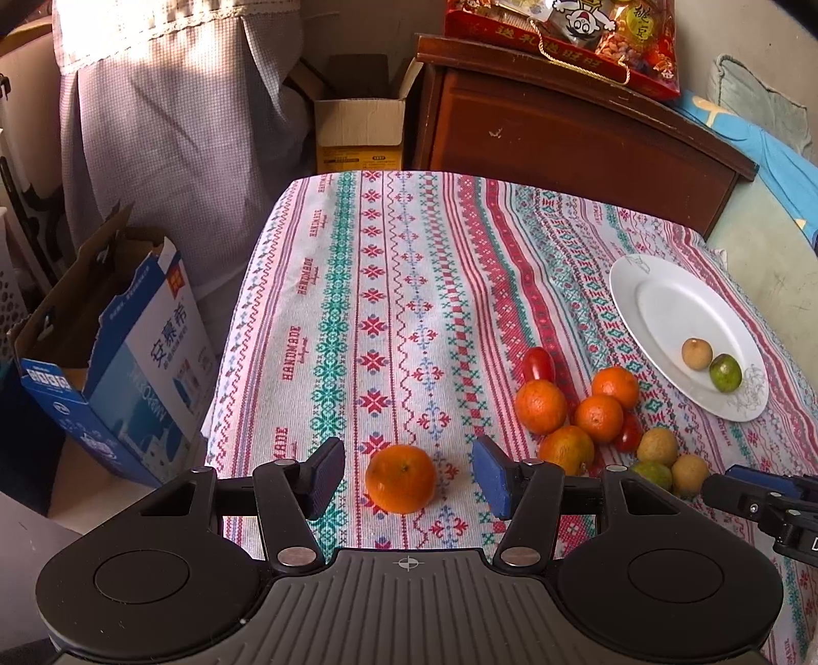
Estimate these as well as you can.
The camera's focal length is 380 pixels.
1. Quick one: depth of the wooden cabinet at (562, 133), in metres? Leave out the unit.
0.351
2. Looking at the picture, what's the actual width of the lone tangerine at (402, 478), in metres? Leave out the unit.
0.033
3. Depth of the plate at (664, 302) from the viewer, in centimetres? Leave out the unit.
31.1
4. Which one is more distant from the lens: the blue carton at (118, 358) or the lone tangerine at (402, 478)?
blue carton
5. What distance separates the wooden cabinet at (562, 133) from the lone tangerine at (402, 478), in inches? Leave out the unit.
15.6
